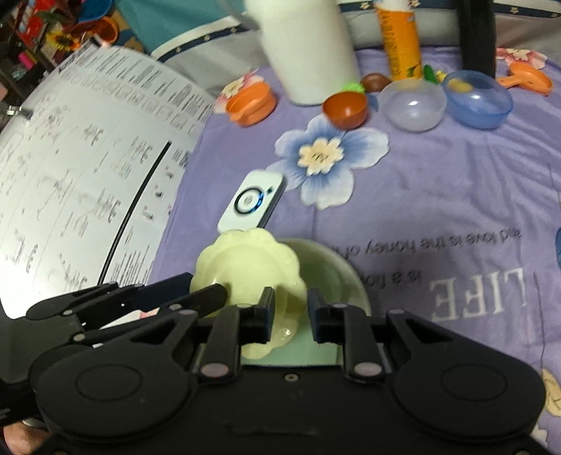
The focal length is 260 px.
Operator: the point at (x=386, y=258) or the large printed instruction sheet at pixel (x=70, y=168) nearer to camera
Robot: The point at (x=386, y=258)
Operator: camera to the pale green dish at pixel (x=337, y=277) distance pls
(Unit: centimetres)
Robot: ~23.3 cm
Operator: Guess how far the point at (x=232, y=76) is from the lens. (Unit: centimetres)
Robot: ~54.7 cm
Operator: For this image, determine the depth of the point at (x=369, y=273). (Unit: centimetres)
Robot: ~24.4 cm
